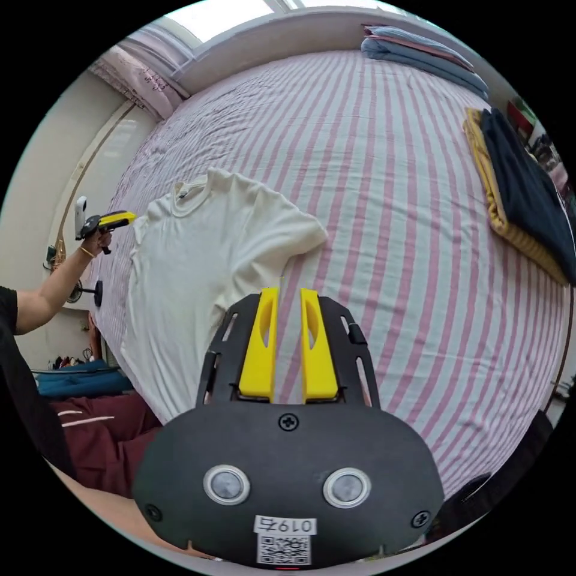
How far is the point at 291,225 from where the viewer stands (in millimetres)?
230

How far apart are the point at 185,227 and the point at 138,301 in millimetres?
307

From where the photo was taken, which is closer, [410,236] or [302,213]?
[410,236]

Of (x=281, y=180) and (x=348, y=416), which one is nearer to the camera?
(x=348, y=416)

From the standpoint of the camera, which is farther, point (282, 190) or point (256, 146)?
point (256, 146)

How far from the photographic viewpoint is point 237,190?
0.894ft

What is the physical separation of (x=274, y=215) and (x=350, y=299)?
17.5cm

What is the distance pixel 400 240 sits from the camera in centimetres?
18.2

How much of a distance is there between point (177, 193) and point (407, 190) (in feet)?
1.83

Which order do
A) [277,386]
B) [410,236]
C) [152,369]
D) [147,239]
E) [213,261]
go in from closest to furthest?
[410,236] < [277,386] < [213,261] < [152,369] < [147,239]

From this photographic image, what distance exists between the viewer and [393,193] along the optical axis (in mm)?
189

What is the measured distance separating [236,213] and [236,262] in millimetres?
93

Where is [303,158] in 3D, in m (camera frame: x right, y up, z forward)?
(0.024, 0.240, 0.246)

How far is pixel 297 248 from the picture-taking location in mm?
222

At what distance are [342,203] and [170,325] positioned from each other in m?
0.41

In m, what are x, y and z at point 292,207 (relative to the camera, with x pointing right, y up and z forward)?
(0.004, 0.130, 0.242)

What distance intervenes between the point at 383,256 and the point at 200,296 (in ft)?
1.00

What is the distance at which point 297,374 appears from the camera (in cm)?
21.4

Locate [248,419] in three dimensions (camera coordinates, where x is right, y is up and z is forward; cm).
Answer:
(-1.3, -4.1, 4.4)

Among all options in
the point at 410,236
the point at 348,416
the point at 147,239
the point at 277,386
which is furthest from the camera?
the point at 147,239

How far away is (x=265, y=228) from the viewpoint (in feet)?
0.84

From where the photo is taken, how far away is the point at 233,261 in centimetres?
26.6

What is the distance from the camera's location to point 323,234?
0.690 feet
